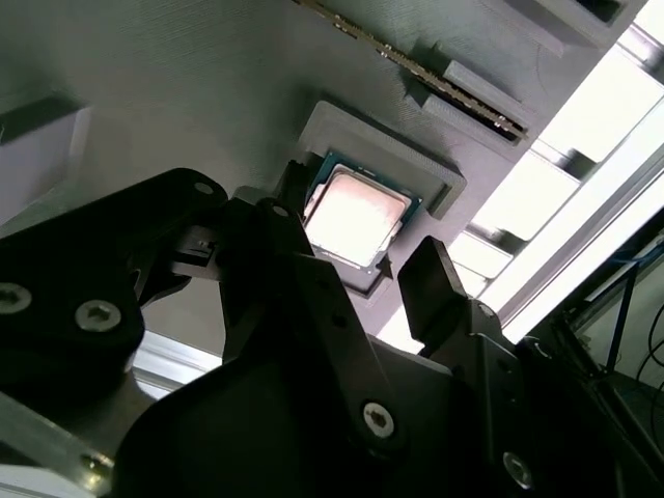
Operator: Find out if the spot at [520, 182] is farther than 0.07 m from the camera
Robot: yes
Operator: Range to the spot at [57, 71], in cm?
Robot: About 13.3 cm.
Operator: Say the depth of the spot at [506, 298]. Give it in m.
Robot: Looks like 0.193 m.
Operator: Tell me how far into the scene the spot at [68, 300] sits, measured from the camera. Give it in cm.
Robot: The spot at [68, 300] sits about 6.5 cm away.
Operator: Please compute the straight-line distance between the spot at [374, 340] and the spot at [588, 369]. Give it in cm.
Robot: roughly 111.8 cm
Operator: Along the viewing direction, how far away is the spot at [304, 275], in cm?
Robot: Somewhere near 9.1 cm.
